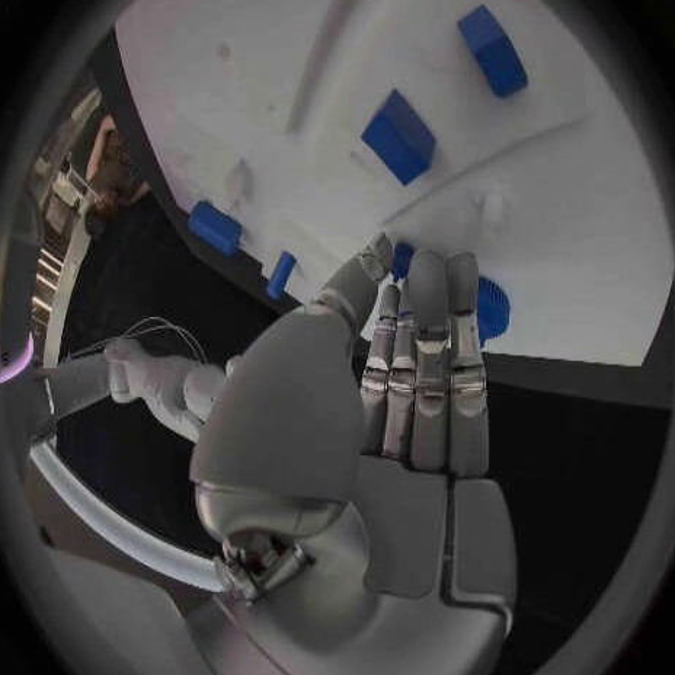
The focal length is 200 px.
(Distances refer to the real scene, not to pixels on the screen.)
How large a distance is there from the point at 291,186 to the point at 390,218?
2.72 inches

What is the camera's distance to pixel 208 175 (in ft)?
0.37

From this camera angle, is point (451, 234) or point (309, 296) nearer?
point (451, 234)

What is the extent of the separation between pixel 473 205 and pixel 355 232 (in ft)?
0.26

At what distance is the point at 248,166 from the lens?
115 millimetres

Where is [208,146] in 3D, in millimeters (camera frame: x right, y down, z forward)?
(-94, -111, 100)

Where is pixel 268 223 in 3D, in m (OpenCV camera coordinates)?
(-0.067, -0.089, 0.174)

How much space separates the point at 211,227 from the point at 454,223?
228 millimetres

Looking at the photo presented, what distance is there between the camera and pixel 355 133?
0.226ft

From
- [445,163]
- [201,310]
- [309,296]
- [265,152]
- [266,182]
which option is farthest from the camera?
[201,310]

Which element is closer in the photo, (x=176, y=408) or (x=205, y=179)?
(x=205, y=179)

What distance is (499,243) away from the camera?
7.6cm

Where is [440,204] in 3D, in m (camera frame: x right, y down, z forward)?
(0.050, -0.053, 0.081)

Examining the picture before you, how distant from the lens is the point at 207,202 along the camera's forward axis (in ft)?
0.58

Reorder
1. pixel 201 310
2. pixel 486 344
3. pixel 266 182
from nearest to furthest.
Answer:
pixel 266 182 → pixel 486 344 → pixel 201 310

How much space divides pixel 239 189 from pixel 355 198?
10.2 centimetres

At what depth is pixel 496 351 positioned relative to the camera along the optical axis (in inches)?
6.25

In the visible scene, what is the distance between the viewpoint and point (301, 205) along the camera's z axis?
132 mm

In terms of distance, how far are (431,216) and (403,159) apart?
0.05 metres

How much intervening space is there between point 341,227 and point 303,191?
0.111 ft

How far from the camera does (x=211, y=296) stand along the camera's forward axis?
25.27 inches

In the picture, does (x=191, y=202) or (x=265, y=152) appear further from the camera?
(x=191, y=202)

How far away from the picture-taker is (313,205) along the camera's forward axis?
12.7 centimetres
